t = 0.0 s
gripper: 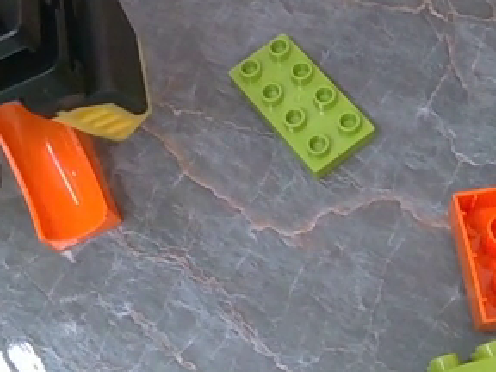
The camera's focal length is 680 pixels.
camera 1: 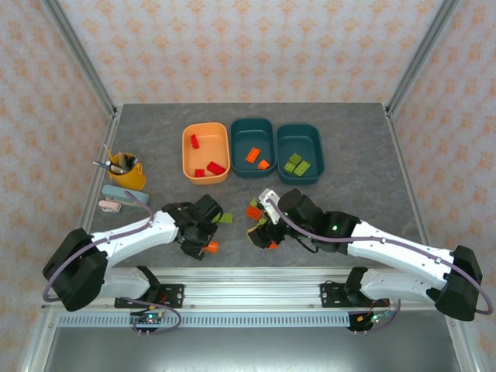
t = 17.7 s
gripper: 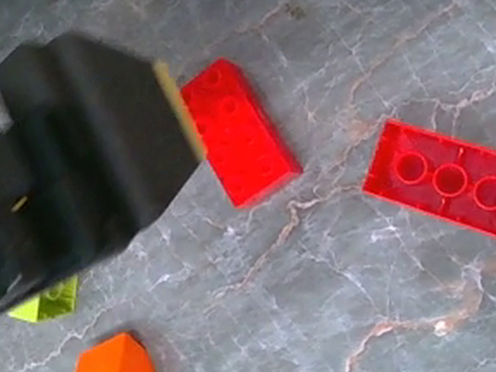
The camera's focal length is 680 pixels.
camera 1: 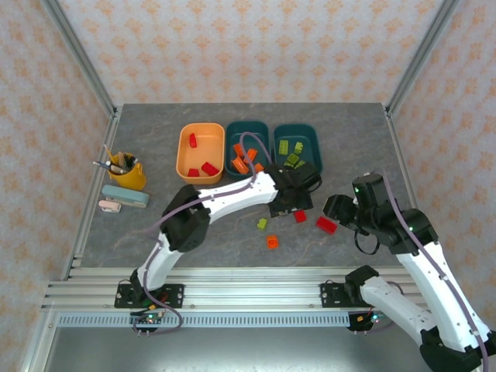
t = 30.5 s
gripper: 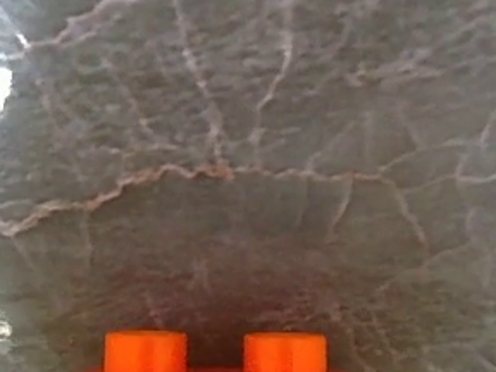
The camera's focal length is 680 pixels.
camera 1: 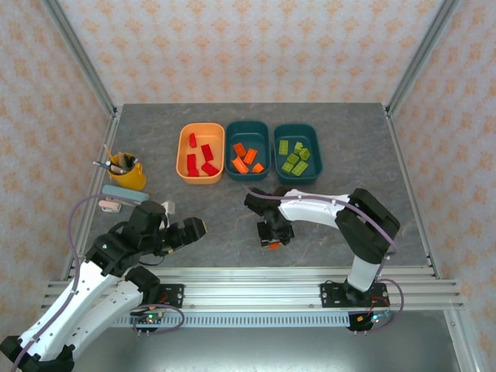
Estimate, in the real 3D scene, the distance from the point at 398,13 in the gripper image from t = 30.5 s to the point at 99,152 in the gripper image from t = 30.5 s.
about 33 mm

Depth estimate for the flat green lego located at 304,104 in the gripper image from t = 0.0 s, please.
about 287 mm

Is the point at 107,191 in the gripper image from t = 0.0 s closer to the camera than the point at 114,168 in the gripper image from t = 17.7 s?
no

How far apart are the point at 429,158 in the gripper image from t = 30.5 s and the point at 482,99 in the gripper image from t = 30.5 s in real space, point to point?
about 8 mm

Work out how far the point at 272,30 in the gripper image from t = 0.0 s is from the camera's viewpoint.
about 316 mm

